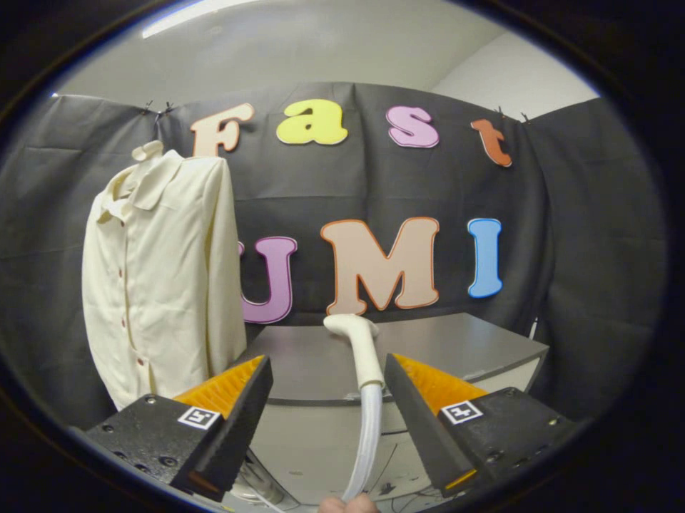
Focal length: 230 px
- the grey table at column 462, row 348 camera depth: 13 inches
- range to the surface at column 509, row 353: 11 inches
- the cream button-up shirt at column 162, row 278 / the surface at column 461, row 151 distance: 37 inches
